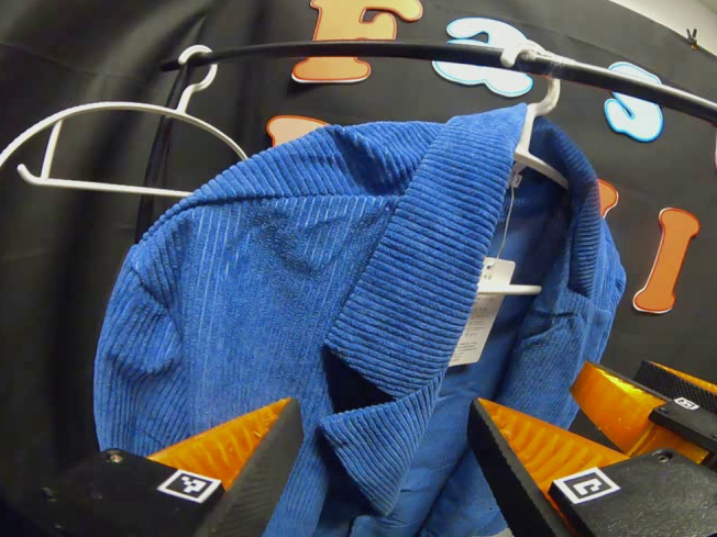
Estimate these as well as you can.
Report the depth value at the surface at 426,105. Roughly is fine.
Answer:
The scene depth at the surface at 426,105 is 63 centimetres.
Guess how far the surface at 633,250 is from the lens. Roughly is fine.
Answer:
The distance from the camera to the surface at 633,250 comes out to 63 centimetres.
Tell me if the surface at 365,222 is beyond 5.9 centimetres from the camera.
Answer:
Yes.
what is distance of the surface at 538,11 to the camera
Roughly is fine.
Answer:
In this image, the depth of the surface at 538,11 is roughly 54 centimetres.
Could you figure out which of the surface at 255,55 and the surface at 658,111 is farther away?
Answer:
Out of the surface at 255,55 and the surface at 658,111, the one further from the camera is the surface at 658,111.
Range to the surface at 549,214? Roughly is fine.
Answer:
The estimated depth of the surface at 549,214 from the camera is 22 centimetres.
